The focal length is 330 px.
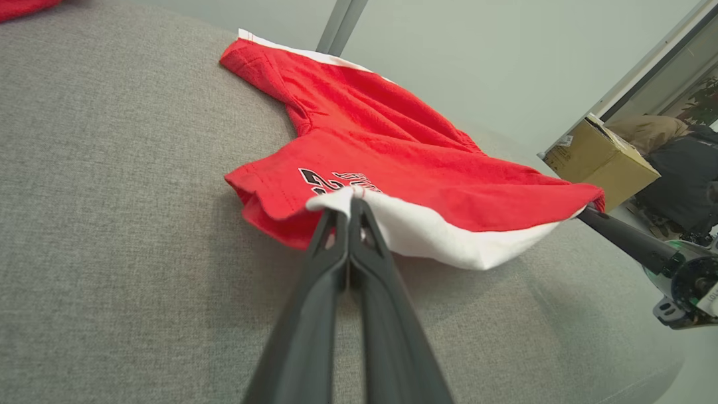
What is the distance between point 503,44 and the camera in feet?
2.817

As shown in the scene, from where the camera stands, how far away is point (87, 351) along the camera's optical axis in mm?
122

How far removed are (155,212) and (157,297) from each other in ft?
0.156

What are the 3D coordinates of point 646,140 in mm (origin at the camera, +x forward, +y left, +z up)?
(2185, -1893, 405)

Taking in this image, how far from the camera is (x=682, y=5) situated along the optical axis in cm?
89.6

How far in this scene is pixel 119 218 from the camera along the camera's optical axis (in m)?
0.157

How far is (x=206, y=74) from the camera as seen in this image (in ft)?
0.891

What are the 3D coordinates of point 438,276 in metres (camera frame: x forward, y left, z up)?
(0.255, -0.061, -0.057)

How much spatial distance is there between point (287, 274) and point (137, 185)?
0.323 ft

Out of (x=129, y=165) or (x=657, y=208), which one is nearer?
(x=129, y=165)

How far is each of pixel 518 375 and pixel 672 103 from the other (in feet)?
14.148

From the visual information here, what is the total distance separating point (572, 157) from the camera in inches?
47.50

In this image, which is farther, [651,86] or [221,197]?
[651,86]

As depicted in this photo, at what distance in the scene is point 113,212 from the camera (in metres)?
0.157

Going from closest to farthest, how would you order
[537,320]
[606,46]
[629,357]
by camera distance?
1. [537,320]
2. [629,357]
3. [606,46]

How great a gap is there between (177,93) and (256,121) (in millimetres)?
62

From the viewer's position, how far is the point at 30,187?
0.142 metres

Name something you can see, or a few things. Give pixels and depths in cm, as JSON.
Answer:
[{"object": "cardboard box", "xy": [601, 159], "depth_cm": 113.3}]
